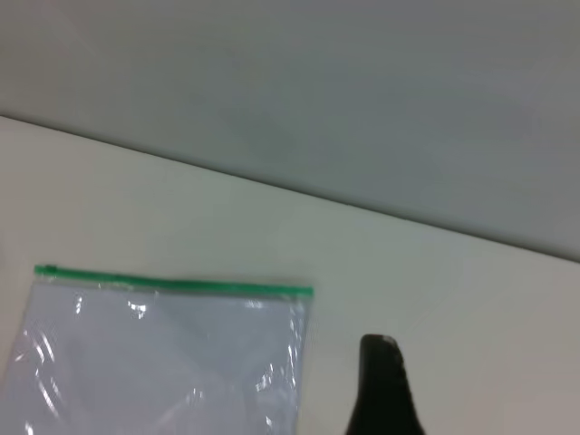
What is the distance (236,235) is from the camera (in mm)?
673

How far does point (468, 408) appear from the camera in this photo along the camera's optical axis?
58.2 cm

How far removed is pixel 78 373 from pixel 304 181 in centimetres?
33.7

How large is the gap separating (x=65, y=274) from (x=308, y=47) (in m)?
0.40

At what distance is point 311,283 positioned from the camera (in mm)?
644

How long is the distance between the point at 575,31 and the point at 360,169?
287mm

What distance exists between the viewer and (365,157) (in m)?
0.58

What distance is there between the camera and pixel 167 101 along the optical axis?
0.59 meters

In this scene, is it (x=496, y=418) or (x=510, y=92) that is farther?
(x=496, y=418)

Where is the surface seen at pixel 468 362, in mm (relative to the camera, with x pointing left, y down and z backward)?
(-200, 152, -603)

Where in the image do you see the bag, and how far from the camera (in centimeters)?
(163, 362), 60.7 centimeters

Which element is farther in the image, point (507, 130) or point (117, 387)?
point (117, 387)

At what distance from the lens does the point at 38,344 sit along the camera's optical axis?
61.7 cm

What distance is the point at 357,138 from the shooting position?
54.8cm

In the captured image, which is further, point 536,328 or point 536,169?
point 536,328

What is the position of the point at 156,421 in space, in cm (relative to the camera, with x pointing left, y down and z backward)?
(13.4, 20.9, -58.0)

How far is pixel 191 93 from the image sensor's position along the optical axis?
1.834ft

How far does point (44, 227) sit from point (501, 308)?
549 millimetres
